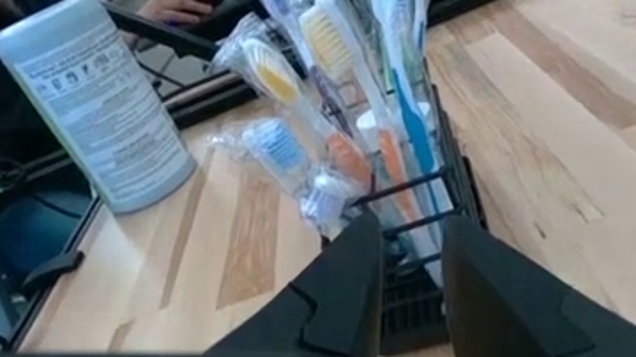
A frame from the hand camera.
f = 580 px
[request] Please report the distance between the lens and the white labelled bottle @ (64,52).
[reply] 53.2 cm
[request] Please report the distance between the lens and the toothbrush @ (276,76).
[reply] 23.0 cm
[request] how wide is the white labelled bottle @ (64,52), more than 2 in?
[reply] yep
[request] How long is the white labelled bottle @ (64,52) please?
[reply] 21.4 cm
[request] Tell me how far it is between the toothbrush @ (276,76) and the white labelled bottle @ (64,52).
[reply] 39.1 cm
